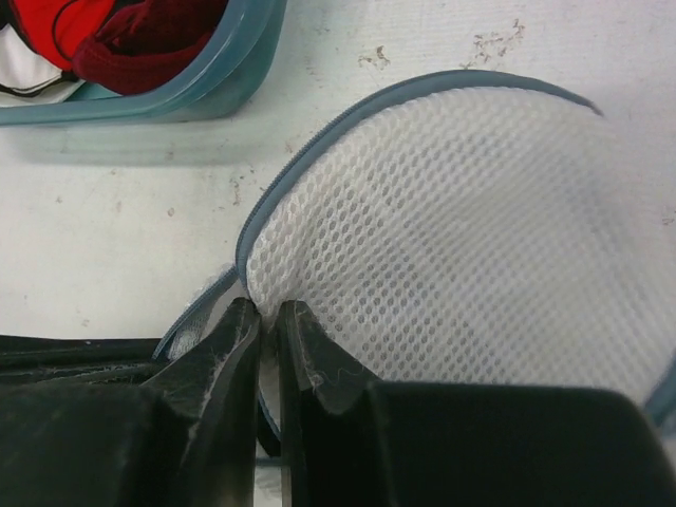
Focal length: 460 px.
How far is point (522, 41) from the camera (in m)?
0.26
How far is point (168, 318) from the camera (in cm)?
35.2
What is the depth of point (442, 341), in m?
0.15
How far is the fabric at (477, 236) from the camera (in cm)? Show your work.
Physical size ≈ 13.5 cm
Opposite edges: (269, 215), (671, 256)
Size in the image = √((671 - 269)² + (256 - 215)²) = 404 px
Depth = focal length × physical size / size in the image = 460 × 13.5 / 404 = 15.4 cm
